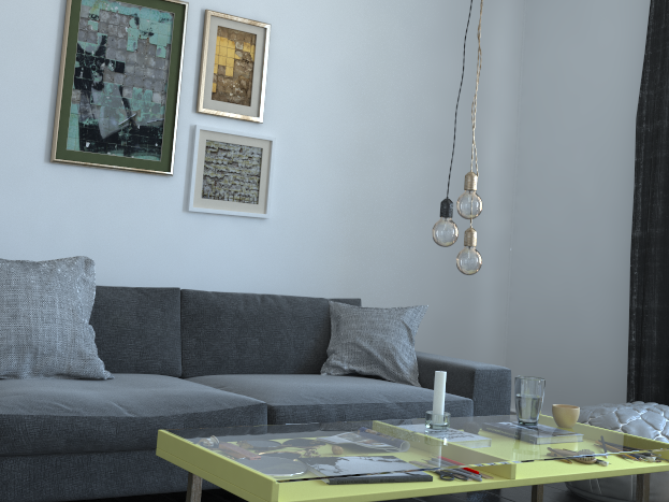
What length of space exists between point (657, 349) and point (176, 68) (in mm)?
2640

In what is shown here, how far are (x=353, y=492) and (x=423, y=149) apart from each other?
3.28 meters

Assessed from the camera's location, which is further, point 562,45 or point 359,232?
point 562,45

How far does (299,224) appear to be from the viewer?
479 centimetres

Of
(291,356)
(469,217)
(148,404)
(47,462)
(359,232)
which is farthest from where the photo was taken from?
(359,232)

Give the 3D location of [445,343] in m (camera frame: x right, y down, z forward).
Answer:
(0.62, 0.52, 5.33)

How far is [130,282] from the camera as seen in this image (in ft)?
14.1

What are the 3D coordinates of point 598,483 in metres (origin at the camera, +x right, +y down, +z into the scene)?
(1.03, 0.90, 3.72)

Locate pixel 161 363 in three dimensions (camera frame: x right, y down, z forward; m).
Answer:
(-0.70, 0.46, 3.93)

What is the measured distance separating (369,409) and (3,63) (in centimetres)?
208

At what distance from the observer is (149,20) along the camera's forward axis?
4.32 meters

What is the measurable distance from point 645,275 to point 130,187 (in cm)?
248

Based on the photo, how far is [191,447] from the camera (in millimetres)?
2354

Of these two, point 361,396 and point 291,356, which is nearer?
point 361,396

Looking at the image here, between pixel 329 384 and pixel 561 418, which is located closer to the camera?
pixel 561 418

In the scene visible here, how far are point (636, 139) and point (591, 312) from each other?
3.19 ft

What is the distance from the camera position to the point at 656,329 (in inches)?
178

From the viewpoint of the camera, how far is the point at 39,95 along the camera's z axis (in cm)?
406

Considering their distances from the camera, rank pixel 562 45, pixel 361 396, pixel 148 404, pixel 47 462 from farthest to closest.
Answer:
1. pixel 562 45
2. pixel 361 396
3. pixel 148 404
4. pixel 47 462

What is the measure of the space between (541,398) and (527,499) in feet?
3.00

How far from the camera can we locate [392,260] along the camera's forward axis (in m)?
5.12

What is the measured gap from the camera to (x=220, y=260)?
4554 mm

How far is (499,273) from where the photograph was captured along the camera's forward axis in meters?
5.55
